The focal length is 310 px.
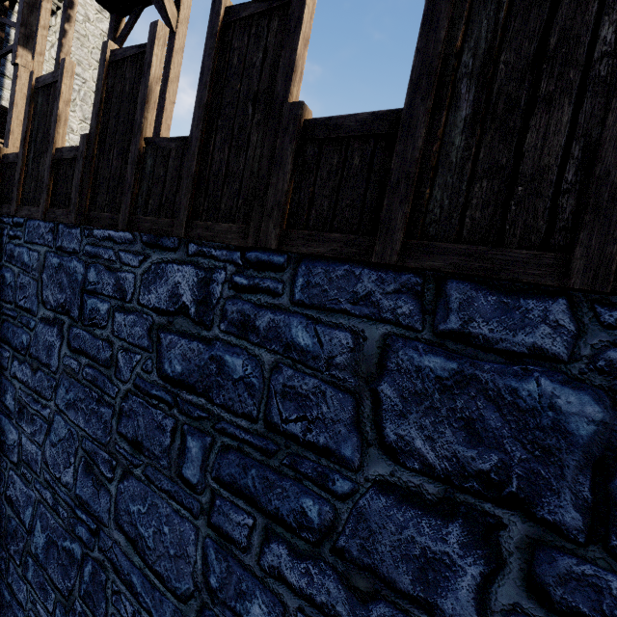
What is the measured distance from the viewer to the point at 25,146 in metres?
4.76

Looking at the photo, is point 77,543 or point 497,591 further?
point 77,543

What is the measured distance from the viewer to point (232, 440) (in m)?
2.62

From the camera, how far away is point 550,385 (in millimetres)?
1612

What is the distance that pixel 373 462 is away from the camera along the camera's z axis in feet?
6.70

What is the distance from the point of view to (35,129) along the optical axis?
4.68 metres

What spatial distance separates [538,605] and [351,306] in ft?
6.17

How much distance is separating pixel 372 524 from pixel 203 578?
1.79 meters

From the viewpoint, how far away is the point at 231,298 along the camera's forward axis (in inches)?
106

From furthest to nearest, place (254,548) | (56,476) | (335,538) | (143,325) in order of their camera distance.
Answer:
(56,476) > (143,325) > (254,548) > (335,538)

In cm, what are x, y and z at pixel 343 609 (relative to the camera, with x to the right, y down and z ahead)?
(24, 205, 210)

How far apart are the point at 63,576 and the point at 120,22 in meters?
12.9

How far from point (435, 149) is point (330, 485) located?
7.65 feet

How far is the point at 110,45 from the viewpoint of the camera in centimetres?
371

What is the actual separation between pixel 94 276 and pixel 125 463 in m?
2.21

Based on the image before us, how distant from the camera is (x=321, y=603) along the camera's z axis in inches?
85.6

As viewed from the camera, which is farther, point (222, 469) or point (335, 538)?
point (222, 469)

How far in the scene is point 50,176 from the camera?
4297mm

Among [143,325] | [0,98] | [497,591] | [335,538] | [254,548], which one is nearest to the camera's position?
[497,591]

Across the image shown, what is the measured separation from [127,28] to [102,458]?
11118mm

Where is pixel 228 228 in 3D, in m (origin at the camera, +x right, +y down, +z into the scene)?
(-0.69, -0.70, 2.67)

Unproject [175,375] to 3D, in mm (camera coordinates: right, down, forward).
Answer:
(-1290, 652, 3002)

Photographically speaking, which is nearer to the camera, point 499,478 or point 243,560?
point 499,478
